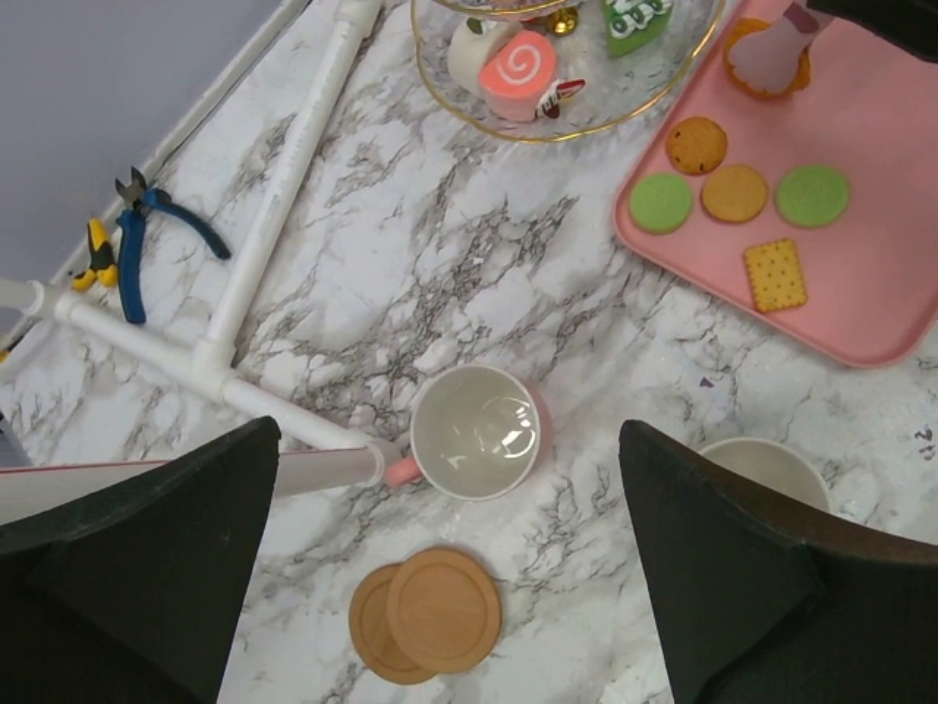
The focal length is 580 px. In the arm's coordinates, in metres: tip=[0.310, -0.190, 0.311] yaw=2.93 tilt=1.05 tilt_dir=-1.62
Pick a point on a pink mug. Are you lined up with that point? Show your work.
Pink mug: at (479, 424)
Spot straight below the gripper: (572, 442)
Offset right in the picture ≈ -0.068 m
Offset up in the picture ≈ 0.014 m
Picture right, in the arm's axes = (cos(yaw), sin(yaw)) = (cos(2.93), sin(2.93)) = (-0.978, 0.210)
Picture up, in the arm's axes = (-sin(yaw), cos(yaw)) = (-0.210, -0.978)
Move = offset right × picture right + offset up × picture up = -0.068 × (-0.978, 0.210) + 0.014 × (-0.210, -0.978) = (0.064, -0.028) m
Target = tip + move = (0.310, -0.190) + (0.064, -0.028) = (0.374, -0.218) m
Length of the move = √(0.064² + (-0.028)²) = 0.070 m
Lined up (within 0.02 m)? 0.070 ≥ 0.02, so no
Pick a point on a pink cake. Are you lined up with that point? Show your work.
Pink cake: at (516, 79)
Spot straight below the gripper: (572, 442)
Offset right in the picture ≈ -0.028 m
Offset up in the picture ≈ 0.268 m
Picture right, in the arm's axes = (cos(yaw), sin(yaw)) = (cos(2.93), sin(2.93)) = (-0.978, 0.210)
Picture up, in the arm's axes = (-sin(yaw), cos(yaw)) = (-0.210, -0.978)
Move = offset right × picture right + offset up × picture up = -0.028 × (-0.978, 0.210) + 0.268 × (-0.210, -0.978) = (-0.029, -0.268) m
Target = tip + move = (0.310, -0.190) + (-0.029, -0.268) = (0.281, -0.458) m
Length of the move = √((-0.029)² + (-0.268)²) = 0.270 m
Lined up (within 0.02 m)? 0.270 ≥ 0.02, so no
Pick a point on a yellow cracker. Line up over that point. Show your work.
Yellow cracker: at (777, 282)
Spot straight below the gripper: (572, 442)
Offset right in the picture ≈ 0.145 m
Offset up in the picture ≈ 0.108 m
Picture right, in the arm's axes = (cos(yaw), sin(yaw)) = (cos(2.93), sin(2.93)) = (-0.978, 0.210)
Picture up, in the arm's axes = (-sin(yaw), cos(yaw)) = (-0.210, -0.978)
Move = offset right × picture right + offset up × picture up = 0.145 × (-0.978, 0.210) + 0.108 × (-0.210, -0.978) = (-0.164, -0.075) m
Target = tip + move = (0.310, -0.190) + (-0.164, -0.075) = (0.146, -0.265) m
Length of the move = √((-0.164)² + (-0.075)²) = 0.180 m
Lined up before the move (within 0.02 m)? 0.180 ≥ 0.02, so no
